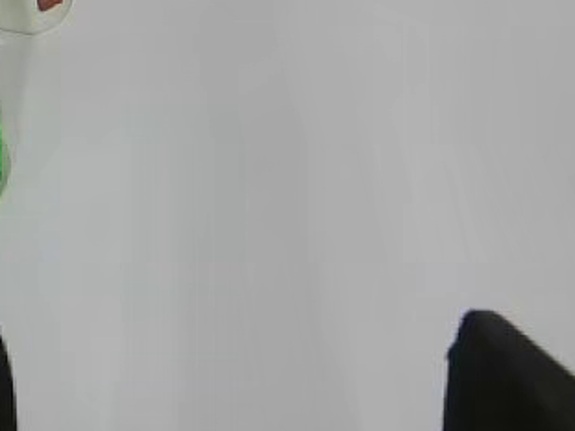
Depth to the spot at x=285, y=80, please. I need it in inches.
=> Seen from the camera, the spot at x=285, y=80 lies at a depth of 18 inches.
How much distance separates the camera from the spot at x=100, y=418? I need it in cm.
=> The range from the camera to the spot at x=100, y=418 is 35 centimetres.
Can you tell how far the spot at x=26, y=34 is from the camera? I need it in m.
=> Measured from the camera, the spot at x=26, y=34 is 0.47 metres away.
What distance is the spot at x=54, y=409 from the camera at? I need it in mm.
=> The distance between the lens and the spot at x=54, y=409 is 349 millimetres.
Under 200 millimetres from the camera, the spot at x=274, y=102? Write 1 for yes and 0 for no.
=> 0
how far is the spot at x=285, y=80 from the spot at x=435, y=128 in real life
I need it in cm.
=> The segment joining the spot at x=435, y=128 and the spot at x=285, y=80 has a length of 8 centimetres.
